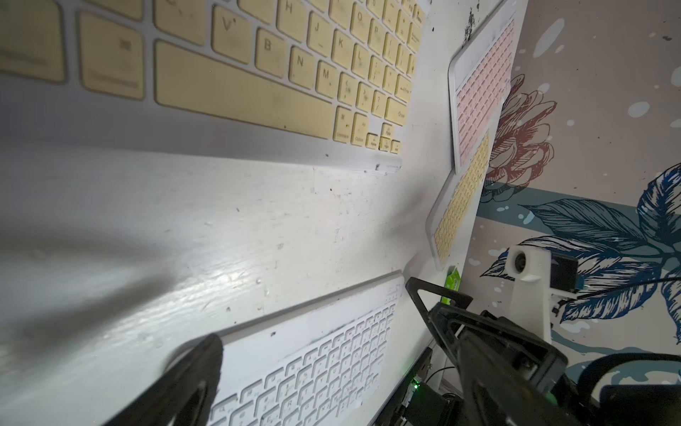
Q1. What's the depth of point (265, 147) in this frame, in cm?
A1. 10.9cm

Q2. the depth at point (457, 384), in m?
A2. 0.709m

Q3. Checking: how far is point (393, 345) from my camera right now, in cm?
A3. 33.2cm

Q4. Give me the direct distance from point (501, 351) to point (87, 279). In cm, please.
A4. 25.7cm

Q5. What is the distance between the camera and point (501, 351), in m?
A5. 0.191m

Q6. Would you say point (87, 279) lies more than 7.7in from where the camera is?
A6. no

